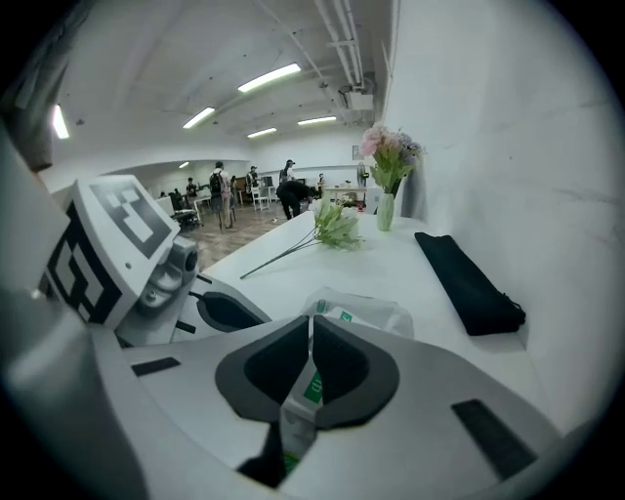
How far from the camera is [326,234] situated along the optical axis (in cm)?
34.8

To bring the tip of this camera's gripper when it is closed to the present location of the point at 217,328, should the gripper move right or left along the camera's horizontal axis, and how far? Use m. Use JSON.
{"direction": "left", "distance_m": 0.067}

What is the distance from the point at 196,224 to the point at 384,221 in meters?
4.937

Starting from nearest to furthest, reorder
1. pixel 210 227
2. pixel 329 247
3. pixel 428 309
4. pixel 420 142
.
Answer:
pixel 428 309 → pixel 329 247 → pixel 420 142 → pixel 210 227

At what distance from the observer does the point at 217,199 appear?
2.967 m

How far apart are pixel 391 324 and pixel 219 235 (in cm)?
341.2

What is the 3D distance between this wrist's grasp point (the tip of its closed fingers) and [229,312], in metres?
0.075

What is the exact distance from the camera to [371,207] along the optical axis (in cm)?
174.6

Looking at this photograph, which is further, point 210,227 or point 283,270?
point 210,227

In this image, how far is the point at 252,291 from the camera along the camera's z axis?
243 mm

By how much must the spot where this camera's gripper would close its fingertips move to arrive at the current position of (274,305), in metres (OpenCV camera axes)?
(-0.053, 0.037, 0.110)

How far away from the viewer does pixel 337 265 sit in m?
0.311

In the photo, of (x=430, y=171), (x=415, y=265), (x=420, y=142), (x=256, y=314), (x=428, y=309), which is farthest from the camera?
(x=420, y=142)

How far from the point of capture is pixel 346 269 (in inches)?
11.71

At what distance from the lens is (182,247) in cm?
8.6

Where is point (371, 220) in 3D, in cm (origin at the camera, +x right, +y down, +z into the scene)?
(25.0, -11.6, 60.6)

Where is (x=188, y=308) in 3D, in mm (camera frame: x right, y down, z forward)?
(-96, 47, 89)

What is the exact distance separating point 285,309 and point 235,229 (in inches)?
134.72

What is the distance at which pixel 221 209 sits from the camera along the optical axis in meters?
3.074

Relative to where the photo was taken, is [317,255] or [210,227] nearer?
[317,255]

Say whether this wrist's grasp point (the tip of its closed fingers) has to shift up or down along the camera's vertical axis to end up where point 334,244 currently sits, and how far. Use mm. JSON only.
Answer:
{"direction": "up", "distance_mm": 59}

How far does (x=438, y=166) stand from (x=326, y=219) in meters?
0.532

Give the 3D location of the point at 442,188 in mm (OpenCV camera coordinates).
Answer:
(473, -213, 417)

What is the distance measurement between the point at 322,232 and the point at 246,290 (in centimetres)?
21.4

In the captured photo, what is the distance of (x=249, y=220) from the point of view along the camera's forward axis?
12.516 ft

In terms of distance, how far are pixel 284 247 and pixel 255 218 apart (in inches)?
156.77

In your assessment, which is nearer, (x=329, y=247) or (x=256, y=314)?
(x=256, y=314)
